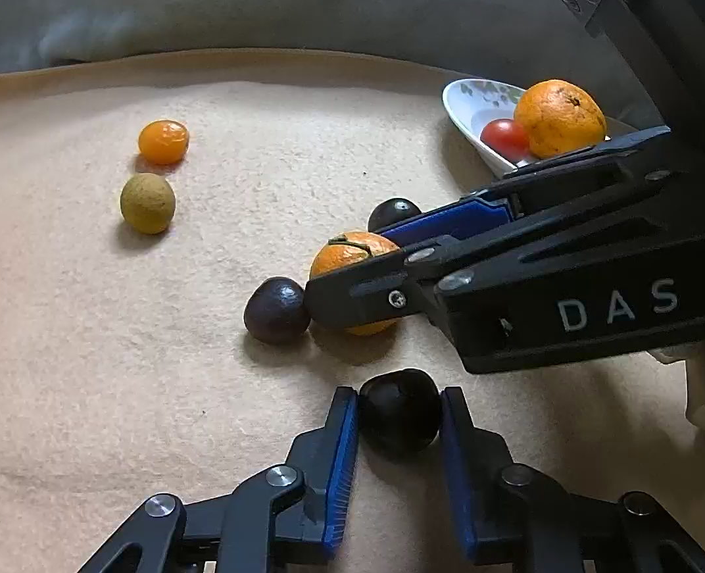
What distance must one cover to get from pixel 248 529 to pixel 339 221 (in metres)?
0.143

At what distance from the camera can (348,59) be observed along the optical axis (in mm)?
276

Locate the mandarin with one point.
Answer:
(352,252)

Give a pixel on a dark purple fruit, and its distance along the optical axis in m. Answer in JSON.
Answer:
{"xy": [400, 412], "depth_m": 0.106}

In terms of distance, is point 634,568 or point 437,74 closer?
point 634,568

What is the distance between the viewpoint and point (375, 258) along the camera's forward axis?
113 millimetres

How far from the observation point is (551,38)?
0.951ft

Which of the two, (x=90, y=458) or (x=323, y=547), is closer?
(x=323, y=547)

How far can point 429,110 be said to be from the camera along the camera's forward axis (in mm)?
277

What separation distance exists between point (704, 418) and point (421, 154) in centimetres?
20.6

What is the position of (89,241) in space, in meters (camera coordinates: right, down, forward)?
(-0.117, -0.020, 0.150)

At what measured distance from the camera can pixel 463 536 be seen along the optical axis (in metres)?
0.066

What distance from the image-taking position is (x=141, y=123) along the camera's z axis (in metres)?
0.205

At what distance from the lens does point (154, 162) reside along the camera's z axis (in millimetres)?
186

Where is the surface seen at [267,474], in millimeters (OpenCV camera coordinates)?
(-19, 40, 79)

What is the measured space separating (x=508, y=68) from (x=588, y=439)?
324 mm

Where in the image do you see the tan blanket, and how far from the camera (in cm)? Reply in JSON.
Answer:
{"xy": [77, 384], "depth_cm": 11.3}

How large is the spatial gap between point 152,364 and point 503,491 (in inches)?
4.50

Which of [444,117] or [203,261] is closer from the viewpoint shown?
[203,261]

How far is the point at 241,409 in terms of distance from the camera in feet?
0.401
